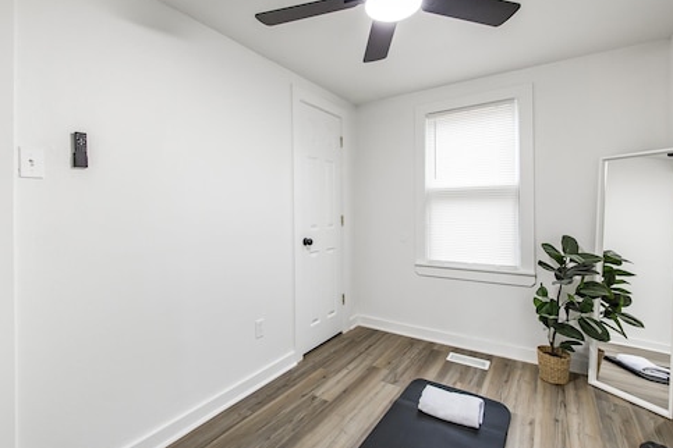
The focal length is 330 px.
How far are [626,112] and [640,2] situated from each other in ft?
2.72

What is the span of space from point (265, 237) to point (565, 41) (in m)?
2.52

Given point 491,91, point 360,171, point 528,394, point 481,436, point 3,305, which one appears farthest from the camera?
point 360,171

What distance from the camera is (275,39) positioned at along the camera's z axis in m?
2.19

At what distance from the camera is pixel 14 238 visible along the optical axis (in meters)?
1.31

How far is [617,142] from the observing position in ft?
7.98

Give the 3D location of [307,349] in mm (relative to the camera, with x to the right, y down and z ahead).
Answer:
(-256, 1095, 2967)

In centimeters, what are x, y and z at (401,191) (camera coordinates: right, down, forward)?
(66, -34, 335)

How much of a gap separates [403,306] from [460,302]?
568 millimetres

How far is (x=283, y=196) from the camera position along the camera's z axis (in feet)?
8.76

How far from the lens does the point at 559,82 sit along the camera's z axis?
2.59 metres

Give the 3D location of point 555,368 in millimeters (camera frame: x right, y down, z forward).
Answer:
(1543, 1010, 2417)

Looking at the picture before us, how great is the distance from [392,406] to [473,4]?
2261 millimetres

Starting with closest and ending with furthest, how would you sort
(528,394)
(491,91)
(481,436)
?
(481,436) → (528,394) → (491,91)

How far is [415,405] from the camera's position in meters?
2.20

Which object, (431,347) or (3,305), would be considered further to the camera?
(431,347)

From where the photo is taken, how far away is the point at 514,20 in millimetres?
1979

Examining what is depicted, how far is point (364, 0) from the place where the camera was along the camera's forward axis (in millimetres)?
1320

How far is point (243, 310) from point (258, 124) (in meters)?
1.35

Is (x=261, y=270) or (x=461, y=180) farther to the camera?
(x=461, y=180)

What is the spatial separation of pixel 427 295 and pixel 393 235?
662 millimetres

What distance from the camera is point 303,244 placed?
9.47 ft

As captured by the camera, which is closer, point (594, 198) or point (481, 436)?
point (481, 436)
